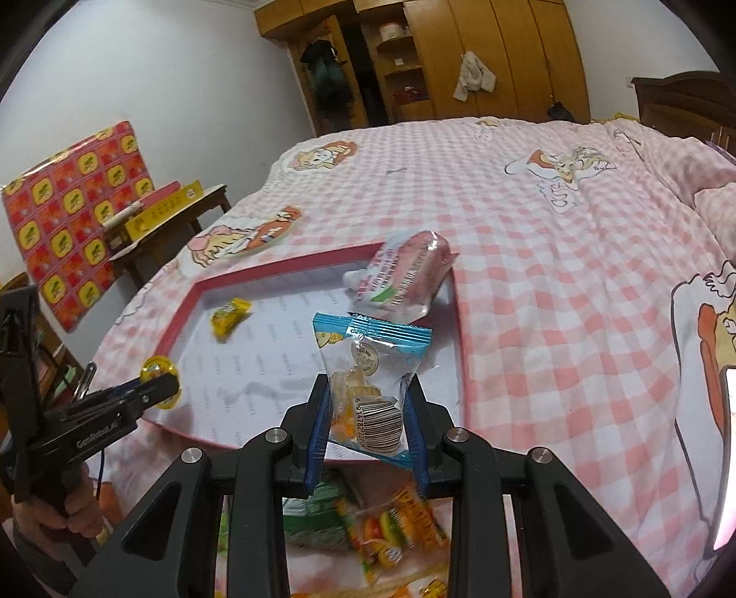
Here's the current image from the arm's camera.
(1) Now find how far the spot at pixel <370, 101> is from the spot at pixel <168, 122>. I need it in inches.
Solution: 86.2 inches
(2) Now find how far the spot at pixel <213, 119> is from the spot at pixel <398, 187>. I need it in inches.
Solution: 76.4 inches
(3) Now find how far the spot at pixel <457, 134> is from the spot at pixel <455, 338>. I need it in inches.
Solution: 35.4 inches
(4) Depth to the spot at pixel <398, 187>, please. I need it in inches.
Solution: 20.1 inches
